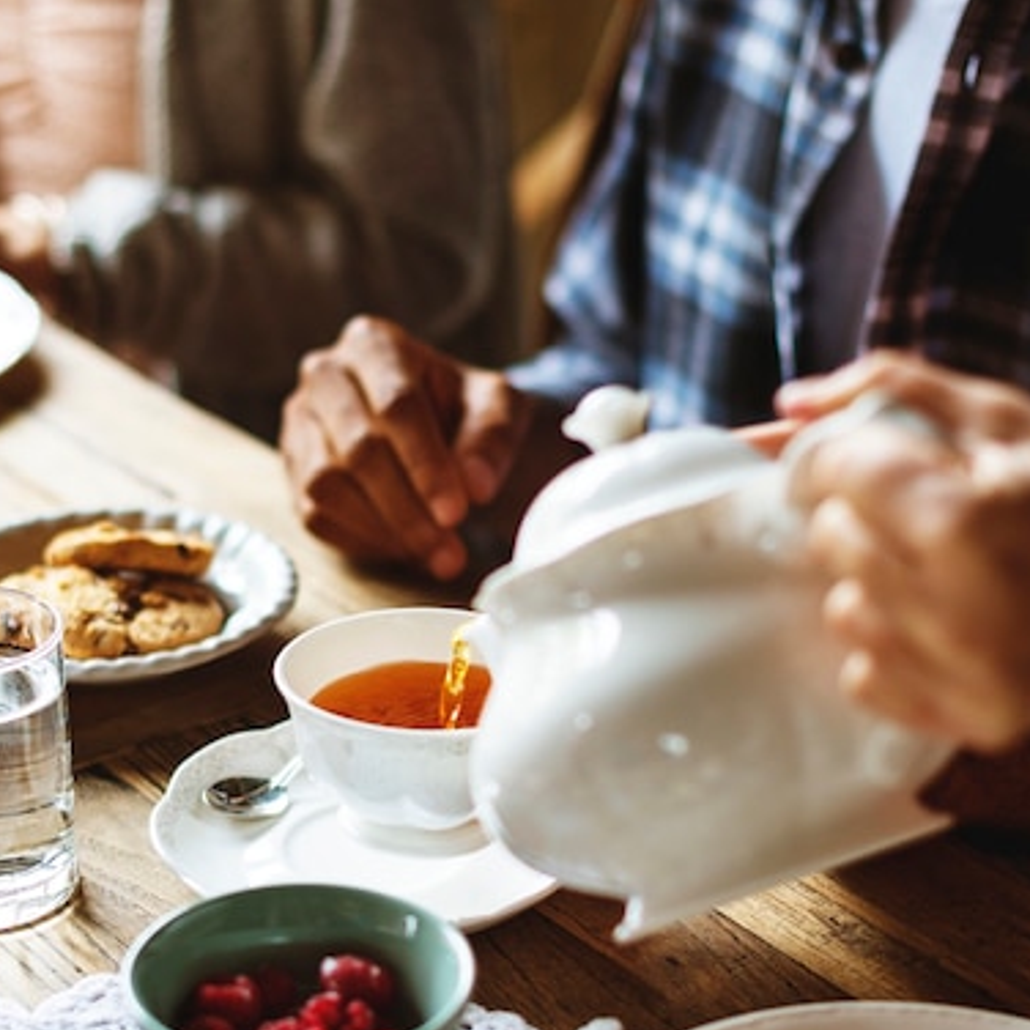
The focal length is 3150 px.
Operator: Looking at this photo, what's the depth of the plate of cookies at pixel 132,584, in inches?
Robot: ~52.3in
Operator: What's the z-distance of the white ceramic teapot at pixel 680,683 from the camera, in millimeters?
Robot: ~905mm
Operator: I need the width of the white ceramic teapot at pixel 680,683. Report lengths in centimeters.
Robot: ~14.8cm
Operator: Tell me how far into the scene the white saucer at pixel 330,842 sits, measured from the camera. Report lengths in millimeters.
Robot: ~1149mm
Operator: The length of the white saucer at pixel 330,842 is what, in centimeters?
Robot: ~14.3cm
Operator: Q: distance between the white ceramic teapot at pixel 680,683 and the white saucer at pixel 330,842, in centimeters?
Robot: ~26.7cm
